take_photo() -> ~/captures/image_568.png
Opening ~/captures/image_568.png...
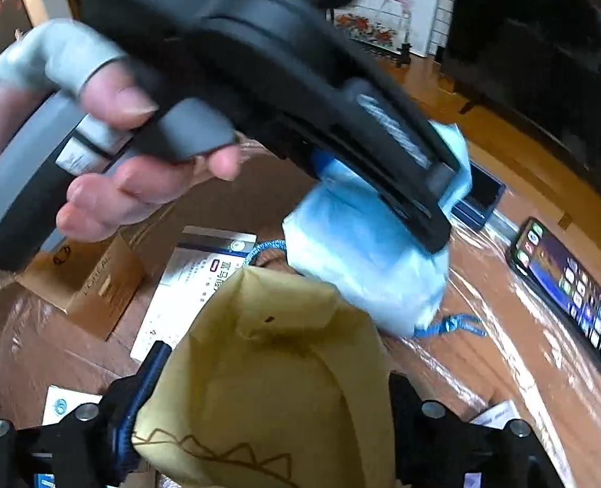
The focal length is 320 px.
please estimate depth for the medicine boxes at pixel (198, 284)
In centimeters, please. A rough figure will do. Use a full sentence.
The camera sees the medicine boxes at pixel (198, 284) at a depth of 20 centimeters.
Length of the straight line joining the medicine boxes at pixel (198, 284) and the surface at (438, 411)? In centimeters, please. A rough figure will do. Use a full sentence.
From the medicine boxes at pixel (198, 284) to the surface at (438, 411) it is 16 centimeters.
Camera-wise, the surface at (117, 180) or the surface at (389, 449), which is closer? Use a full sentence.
Of the surface at (117, 180) and the surface at (389, 449), the shallower in depth is the surface at (389, 449).
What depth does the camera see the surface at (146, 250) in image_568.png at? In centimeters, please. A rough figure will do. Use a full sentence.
The range from the camera to the surface at (146, 250) in image_568.png is 23 centimeters.
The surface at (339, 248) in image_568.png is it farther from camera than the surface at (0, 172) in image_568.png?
yes
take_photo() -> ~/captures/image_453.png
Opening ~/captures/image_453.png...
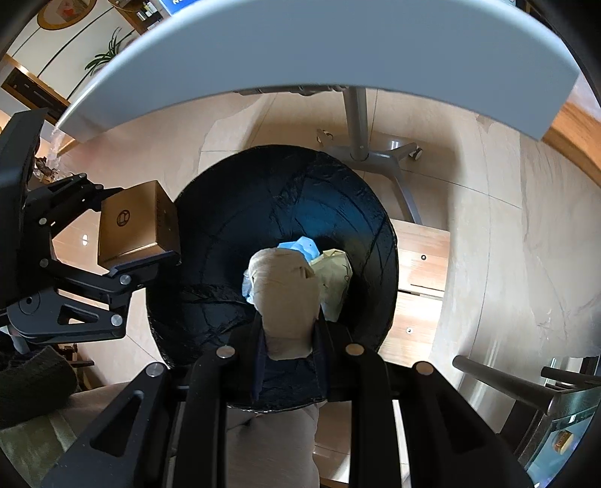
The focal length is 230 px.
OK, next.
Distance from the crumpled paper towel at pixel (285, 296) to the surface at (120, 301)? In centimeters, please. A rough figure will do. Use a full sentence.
The distance separating the surface at (120, 301) and the crumpled paper towel at pixel (285, 296) is roughly 10 centimeters.
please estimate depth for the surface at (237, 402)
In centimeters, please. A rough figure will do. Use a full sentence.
Measured from the camera, the surface at (237, 402) is 6 centimeters away.
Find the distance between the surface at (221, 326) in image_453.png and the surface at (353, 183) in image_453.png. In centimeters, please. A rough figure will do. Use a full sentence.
As the crow flies, the surface at (221, 326) in image_453.png to the surface at (353, 183) in image_453.png is 22 centimeters.
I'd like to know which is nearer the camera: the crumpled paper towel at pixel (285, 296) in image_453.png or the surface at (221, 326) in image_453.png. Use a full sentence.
Of the two, the crumpled paper towel at pixel (285, 296) in image_453.png and the surface at (221, 326) in image_453.png, the one nearest the camera is the crumpled paper towel at pixel (285, 296) in image_453.png.
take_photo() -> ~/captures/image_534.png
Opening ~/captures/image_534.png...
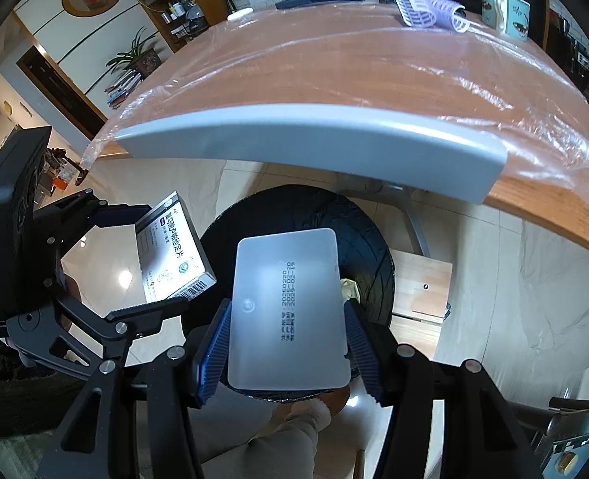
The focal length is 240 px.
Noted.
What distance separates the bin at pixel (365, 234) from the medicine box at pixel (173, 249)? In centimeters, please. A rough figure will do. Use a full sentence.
Going straight from the bin at pixel (365, 234) to the medicine box at pixel (173, 249) covers 19 centimeters.
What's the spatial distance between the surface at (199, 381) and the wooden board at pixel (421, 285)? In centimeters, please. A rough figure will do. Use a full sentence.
distance from the surface at (199, 381) to the wooden board at pixel (421, 285) is roughly 45 centimeters
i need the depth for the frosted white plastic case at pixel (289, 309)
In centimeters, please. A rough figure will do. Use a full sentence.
The frosted white plastic case at pixel (289, 309) is at a depth of 11 centimeters.
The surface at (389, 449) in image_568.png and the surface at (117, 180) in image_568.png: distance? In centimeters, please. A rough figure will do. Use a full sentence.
The direct distance between the surface at (389, 449) in image_568.png and the surface at (117, 180) in image_568.png works out to 11 centimeters.
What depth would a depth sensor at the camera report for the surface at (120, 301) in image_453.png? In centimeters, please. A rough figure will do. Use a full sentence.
Measured from the camera, the surface at (120, 301) in image_453.png is 11 centimeters away.
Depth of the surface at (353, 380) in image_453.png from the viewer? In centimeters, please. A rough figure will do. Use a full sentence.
Along the camera's viewing axis, the surface at (353, 380) in image_453.png is 7 centimeters out.
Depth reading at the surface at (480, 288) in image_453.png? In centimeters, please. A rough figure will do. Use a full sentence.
The image puts the surface at (480, 288) in image_453.png at a depth of 65 centimeters.
